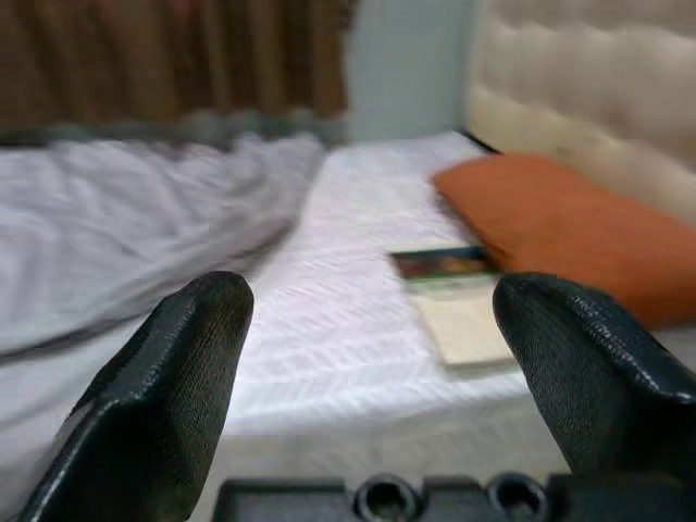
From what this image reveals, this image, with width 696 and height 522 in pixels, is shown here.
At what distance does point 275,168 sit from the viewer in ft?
3.370

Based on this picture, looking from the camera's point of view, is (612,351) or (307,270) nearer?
(612,351)

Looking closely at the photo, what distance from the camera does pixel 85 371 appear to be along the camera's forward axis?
477 mm

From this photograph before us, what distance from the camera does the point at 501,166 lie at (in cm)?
79.1

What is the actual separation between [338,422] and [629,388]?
45.2cm

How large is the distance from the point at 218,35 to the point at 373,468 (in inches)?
38.86

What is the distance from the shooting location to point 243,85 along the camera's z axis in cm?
113.8

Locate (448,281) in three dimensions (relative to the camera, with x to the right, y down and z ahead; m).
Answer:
(0.147, 0.036, 0.654)

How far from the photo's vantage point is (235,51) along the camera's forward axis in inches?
42.65

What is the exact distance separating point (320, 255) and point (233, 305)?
0.655 meters

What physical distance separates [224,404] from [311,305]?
0.536 metres

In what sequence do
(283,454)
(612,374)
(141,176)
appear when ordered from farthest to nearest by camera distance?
(141,176)
(283,454)
(612,374)

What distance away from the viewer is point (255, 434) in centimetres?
47.2

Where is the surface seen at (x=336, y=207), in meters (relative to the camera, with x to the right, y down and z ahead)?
(-0.027, -0.102, 0.904)

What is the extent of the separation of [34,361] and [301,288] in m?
0.335

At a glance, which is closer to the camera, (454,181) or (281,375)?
(281,375)

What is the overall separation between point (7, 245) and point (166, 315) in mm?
900

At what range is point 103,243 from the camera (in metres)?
0.773

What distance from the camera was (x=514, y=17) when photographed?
0.960 m

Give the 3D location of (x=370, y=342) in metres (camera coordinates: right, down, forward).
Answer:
(0.026, 0.106, 0.551)

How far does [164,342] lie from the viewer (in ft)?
0.218

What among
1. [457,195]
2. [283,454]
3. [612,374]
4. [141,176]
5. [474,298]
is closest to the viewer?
[612,374]

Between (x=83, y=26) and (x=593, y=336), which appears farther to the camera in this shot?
(x=83, y=26)
